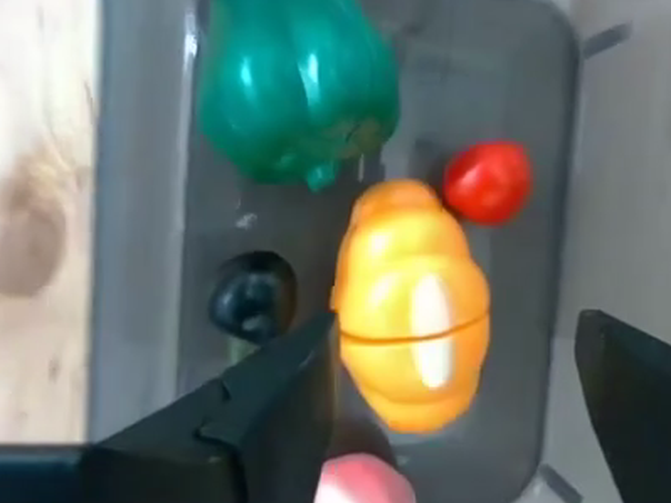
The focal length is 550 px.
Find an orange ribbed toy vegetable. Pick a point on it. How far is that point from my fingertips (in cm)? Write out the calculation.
Where the fingertips would meet: pixel (469, 339), depth ≈ 11.0 cm
Orange ribbed toy vegetable: pixel (409, 288), depth ≈ 13.9 cm
Forward = object depth − fingertip depth = 13.9 − 11.0 = 2.9 cm
Right of the fingertips ≈ -1.2 cm
Down from the fingertips ≈ -0.8 cm
Straight-line distance = √(forward² + right² + down²) = √(2.9² + (-1.2)² + (-0.8)²) = 3.2 cm
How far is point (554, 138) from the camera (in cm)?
18.7
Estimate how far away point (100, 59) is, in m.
0.154
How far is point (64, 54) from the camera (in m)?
0.152
